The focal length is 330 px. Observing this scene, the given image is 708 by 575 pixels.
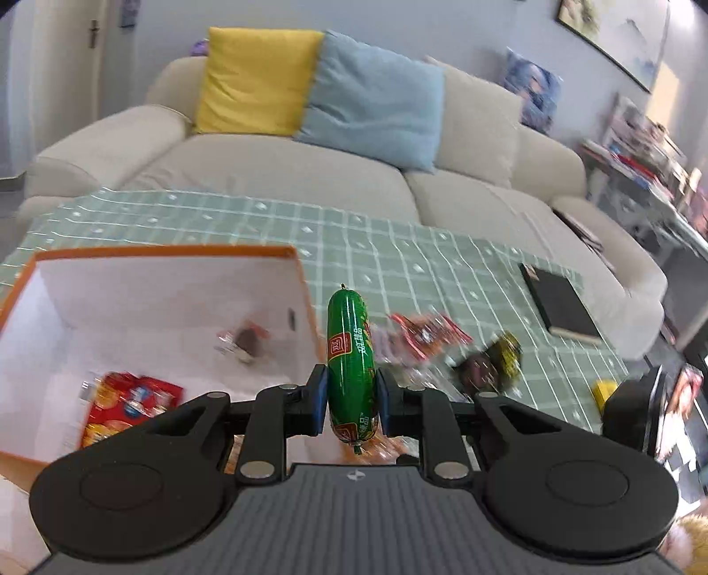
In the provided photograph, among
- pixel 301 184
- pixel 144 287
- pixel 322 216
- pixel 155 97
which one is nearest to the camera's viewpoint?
pixel 144 287

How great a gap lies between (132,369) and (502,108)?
4.255 feet

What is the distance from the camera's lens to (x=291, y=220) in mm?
578

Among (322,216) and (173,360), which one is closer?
(173,360)

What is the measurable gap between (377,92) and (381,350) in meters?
0.840

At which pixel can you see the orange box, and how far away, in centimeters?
(301, 285), 27.9 centimeters

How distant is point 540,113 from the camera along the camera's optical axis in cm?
113.3

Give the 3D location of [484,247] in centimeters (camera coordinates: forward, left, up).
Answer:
(66.8, -27.6, 10.3)

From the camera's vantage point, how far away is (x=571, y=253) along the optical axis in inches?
31.46

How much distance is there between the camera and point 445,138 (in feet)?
3.209

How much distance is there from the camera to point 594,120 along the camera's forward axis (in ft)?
3.930

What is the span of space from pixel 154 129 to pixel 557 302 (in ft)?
3.717

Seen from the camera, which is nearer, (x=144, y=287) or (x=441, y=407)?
(x=441, y=407)

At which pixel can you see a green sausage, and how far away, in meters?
(350,358), 0.136 meters

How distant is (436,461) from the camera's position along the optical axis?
0.063 meters

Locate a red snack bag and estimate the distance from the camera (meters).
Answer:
(128,405), 0.222 meters

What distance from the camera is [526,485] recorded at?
50 mm

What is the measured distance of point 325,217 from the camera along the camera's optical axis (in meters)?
0.613

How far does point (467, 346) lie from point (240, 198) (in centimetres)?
49.2

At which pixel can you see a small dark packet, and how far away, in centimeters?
(248,339), 32.0 centimeters

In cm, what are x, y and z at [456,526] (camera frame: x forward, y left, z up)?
(4.4, -1.7, -3.9)

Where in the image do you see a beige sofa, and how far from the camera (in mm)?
(283,164), 763 mm
